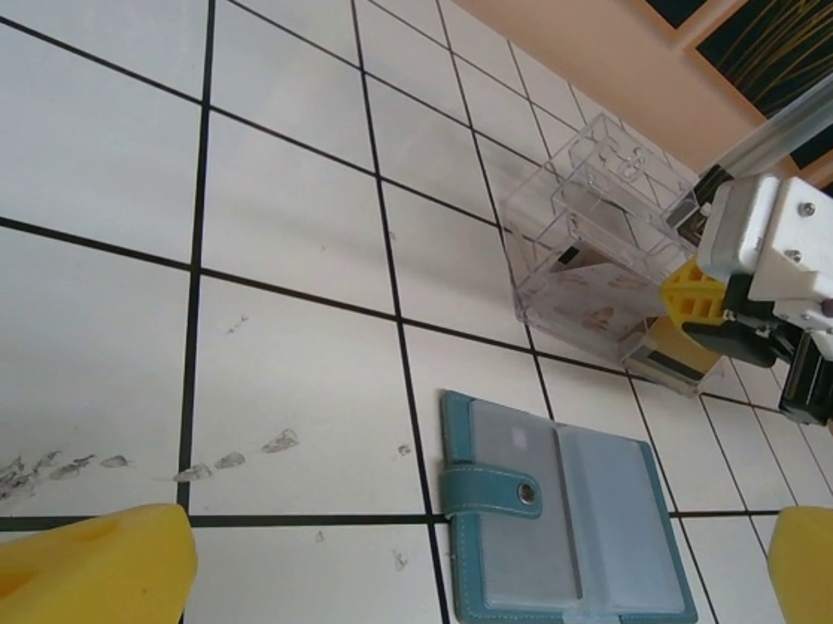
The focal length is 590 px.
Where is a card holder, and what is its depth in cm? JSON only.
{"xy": [561, 530], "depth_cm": 28.0}
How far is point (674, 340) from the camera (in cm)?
42.6
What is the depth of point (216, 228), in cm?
25.2
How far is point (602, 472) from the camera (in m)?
0.321
